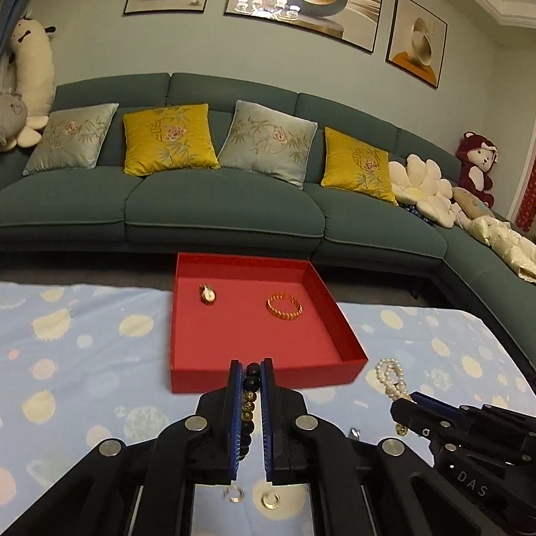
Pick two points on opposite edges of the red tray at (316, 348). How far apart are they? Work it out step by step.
Actual size ≈ 25.5 cm
Opposite edges: (172, 322), (349, 326)
Apparent size = √((349 − 172)² + (326 − 322)²) = 177 px
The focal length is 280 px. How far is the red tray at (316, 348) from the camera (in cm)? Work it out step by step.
Depth = focal length × actual size / apparent size = 280 × 25.5 / 177 = 40.3 cm
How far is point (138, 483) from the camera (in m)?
0.062
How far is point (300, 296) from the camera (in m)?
0.498
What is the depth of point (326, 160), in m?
1.259
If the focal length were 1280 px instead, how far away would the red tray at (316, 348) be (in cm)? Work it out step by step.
Depth = focal length × actual size / apparent size = 1280 × 25.5 / 177 = 184.4 cm
